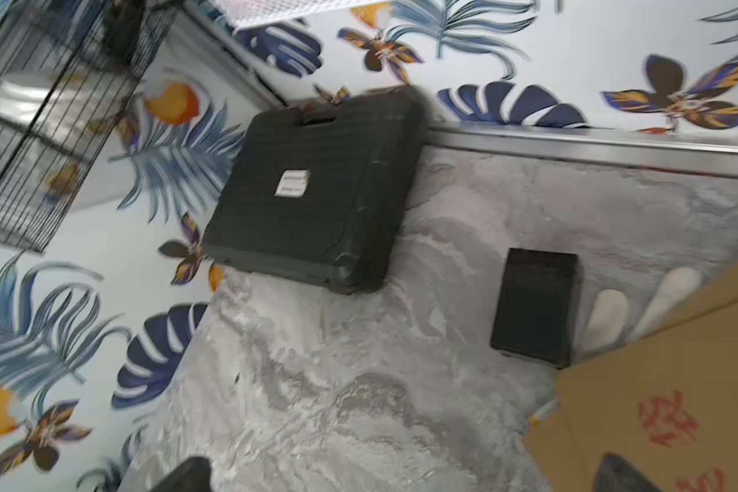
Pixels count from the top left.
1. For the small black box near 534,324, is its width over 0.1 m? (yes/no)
no
